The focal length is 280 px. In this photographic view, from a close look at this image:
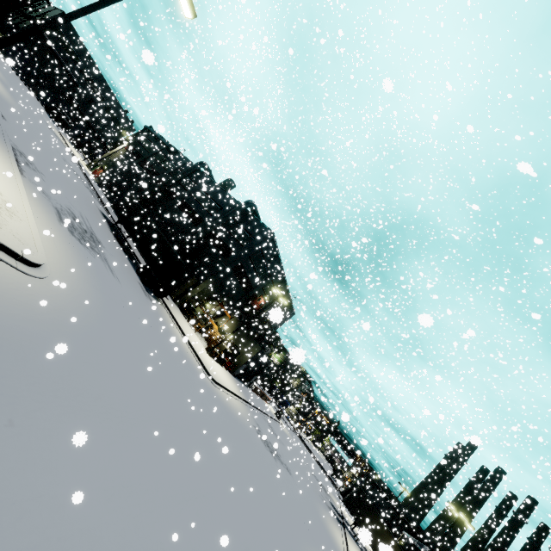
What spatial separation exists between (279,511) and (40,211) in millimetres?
19904

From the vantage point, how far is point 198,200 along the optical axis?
4206cm

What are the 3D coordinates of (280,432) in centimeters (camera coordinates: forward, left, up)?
(4191, -72, -2390)

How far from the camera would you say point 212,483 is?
10.1 metres

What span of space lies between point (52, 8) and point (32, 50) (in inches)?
593

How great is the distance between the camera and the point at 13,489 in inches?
163

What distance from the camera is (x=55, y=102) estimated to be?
63969 mm

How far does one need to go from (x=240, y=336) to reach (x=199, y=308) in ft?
21.8

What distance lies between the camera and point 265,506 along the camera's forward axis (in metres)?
13.6

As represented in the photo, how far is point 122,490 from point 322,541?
20.1 meters

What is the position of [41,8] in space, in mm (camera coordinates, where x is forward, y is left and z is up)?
(64188, 54459, 62282)

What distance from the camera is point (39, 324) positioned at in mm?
7395

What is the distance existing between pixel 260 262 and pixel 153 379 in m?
27.2

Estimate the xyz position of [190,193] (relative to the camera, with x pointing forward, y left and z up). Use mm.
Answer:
(42812, 13178, 12777)

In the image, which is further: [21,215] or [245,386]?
[245,386]

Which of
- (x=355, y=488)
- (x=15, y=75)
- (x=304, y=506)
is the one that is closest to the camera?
(x=304, y=506)

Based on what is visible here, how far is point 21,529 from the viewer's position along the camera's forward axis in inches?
153

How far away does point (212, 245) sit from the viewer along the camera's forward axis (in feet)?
119

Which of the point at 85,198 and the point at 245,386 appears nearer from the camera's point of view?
the point at 85,198

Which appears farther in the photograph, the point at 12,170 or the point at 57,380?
the point at 12,170

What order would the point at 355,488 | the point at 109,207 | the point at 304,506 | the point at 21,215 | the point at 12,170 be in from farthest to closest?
the point at 109,207 > the point at 355,488 > the point at 304,506 > the point at 12,170 > the point at 21,215

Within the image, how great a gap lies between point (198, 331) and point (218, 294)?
5.37m

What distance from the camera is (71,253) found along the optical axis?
13344mm
